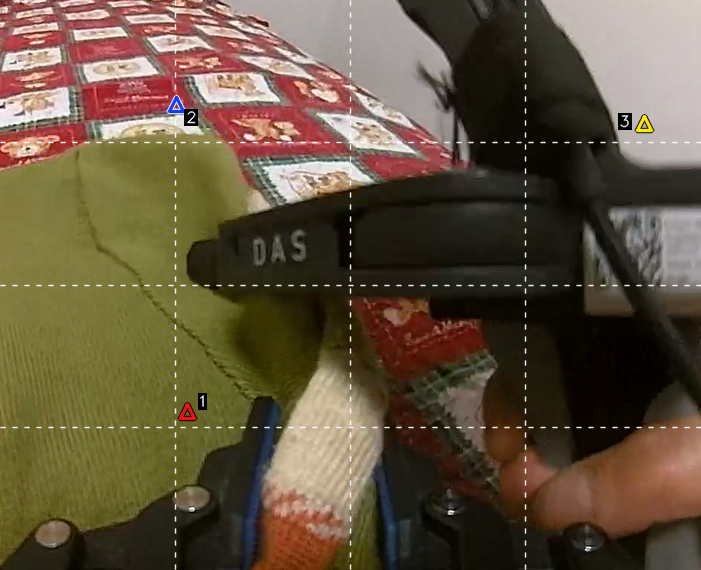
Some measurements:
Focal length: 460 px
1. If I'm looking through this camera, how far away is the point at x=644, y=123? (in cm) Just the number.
93.7
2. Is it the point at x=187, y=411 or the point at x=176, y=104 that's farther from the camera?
point at x=176, y=104
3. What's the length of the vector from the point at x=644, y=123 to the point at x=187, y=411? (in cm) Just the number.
123.1
